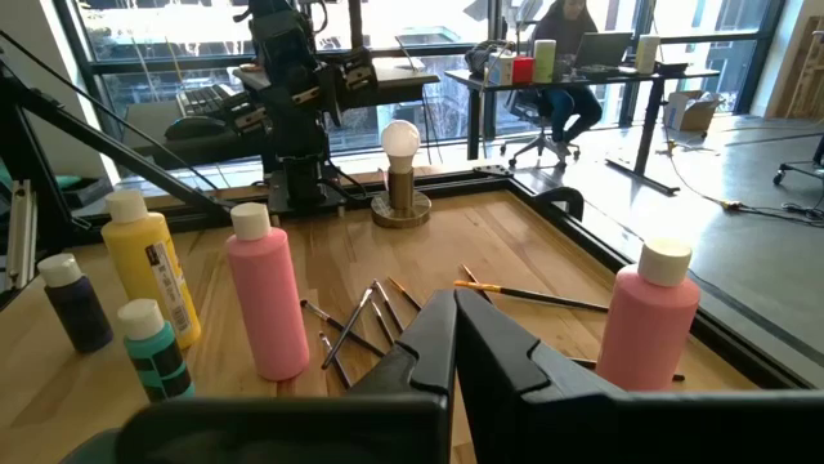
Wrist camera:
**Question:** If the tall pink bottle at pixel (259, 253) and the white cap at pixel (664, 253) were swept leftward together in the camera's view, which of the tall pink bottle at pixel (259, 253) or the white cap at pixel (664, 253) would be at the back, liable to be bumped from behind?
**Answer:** the white cap

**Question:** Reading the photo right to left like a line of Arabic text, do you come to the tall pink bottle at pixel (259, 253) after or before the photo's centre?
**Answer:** after

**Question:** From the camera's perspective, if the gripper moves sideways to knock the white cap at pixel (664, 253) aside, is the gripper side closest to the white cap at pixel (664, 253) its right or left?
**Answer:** right

